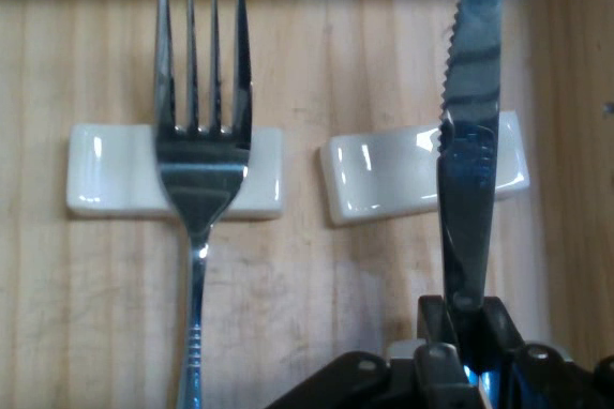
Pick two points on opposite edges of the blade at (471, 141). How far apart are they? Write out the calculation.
True size ≈ 1.4 cm
Edges: (441, 139), (496, 143)
Size in pixels = √((496 − 441)² + (143 − 139)²) = 55 px
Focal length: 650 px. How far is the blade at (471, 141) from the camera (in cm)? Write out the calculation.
Depth = focal length × true size / size in pixels = 650 × 1.4 / 55 = 16.5 cm
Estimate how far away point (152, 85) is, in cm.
25.2
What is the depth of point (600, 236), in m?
0.249
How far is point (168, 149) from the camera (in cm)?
22.8
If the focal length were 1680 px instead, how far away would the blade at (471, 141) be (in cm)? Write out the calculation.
Depth = focal length × true size / size in pixels = 1680 × 1.4 / 55 = 42.8 cm
